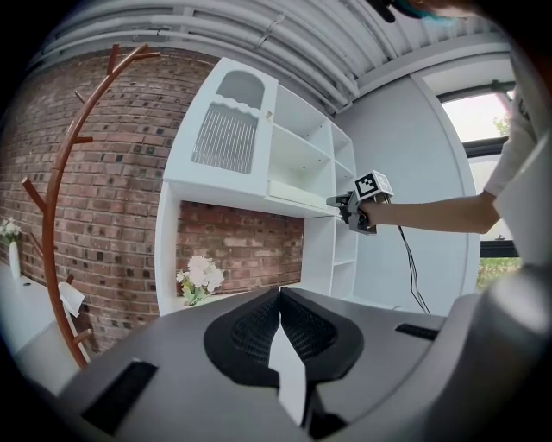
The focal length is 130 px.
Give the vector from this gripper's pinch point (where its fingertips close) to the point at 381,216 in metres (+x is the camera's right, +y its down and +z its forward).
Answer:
(0.254, -0.067, 0.168)

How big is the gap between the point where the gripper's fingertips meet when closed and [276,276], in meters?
0.753

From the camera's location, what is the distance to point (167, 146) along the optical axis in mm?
490

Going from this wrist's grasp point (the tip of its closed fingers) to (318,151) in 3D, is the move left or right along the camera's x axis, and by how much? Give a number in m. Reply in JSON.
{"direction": "right", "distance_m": 0.205}

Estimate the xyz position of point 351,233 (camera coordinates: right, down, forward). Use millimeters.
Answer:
(496, 79, 807)

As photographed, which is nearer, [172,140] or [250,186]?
[250,186]

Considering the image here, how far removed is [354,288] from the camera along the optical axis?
104.8cm

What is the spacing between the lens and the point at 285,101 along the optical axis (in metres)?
0.584

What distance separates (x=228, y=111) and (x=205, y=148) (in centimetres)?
17.4

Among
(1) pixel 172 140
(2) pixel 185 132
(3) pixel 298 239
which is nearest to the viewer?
(2) pixel 185 132

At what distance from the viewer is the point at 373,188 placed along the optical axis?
0.271 m

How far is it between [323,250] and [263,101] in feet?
2.507

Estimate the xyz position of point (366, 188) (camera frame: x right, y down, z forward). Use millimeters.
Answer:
(222, -83, 286)

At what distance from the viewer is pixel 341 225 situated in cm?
87.2

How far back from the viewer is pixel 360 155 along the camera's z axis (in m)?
1.088

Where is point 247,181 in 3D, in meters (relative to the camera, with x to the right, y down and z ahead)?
(-0.092, -0.122, 0.380)

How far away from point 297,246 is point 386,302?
0.924 meters

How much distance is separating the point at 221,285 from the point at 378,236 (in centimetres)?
120.8

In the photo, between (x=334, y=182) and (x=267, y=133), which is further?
(x=334, y=182)

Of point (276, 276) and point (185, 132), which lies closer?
point (185, 132)

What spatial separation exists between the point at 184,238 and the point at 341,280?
3.276 ft

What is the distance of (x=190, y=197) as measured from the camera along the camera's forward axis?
444 millimetres

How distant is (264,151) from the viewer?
1.365ft

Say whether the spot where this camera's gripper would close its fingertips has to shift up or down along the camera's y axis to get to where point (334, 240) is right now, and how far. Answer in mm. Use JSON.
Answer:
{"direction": "down", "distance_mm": 43}

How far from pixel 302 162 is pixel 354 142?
90.9cm

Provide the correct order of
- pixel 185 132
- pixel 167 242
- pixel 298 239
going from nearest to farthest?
pixel 185 132
pixel 167 242
pixel 298 239

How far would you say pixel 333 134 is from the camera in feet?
2.602
